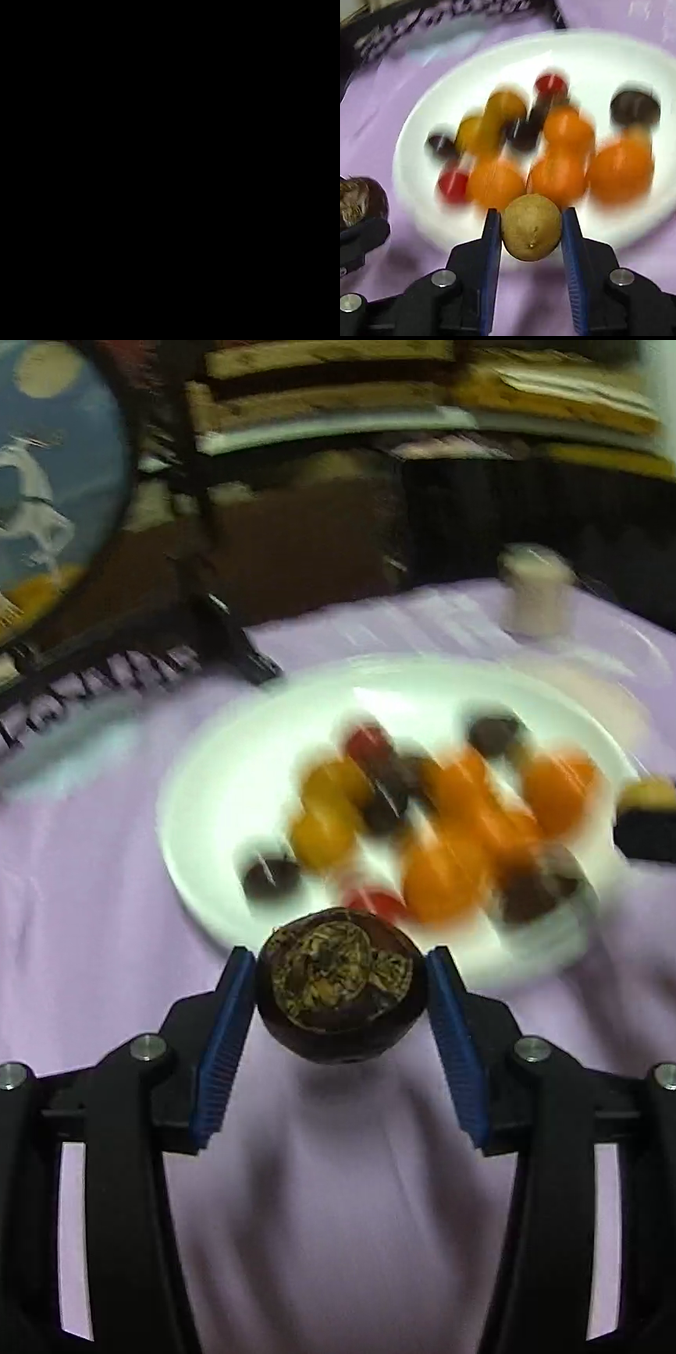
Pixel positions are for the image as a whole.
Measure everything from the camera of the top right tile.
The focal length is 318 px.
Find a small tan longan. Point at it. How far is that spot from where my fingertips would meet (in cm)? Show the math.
Where the fingertips would meet: at (536, 226), depth ≈ 12.9 cm
Small tan longan: at (530, 227), depth ≈ 11.4 cm
Ahead = object depth - fingertip depth = 11.4 - 12.9 = -1.5 cm
Right of the fingertips ≈ -0.2 cm
Down from the fingertips ≈ -0.4 cm
Total distance = √(ahead² + right² + down²) = √((-1.5)² + (-0.2)² + (-0.4)²) = 1.6 cm
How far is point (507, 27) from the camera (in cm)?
47.2
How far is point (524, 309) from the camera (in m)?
0.17
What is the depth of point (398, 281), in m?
0.20
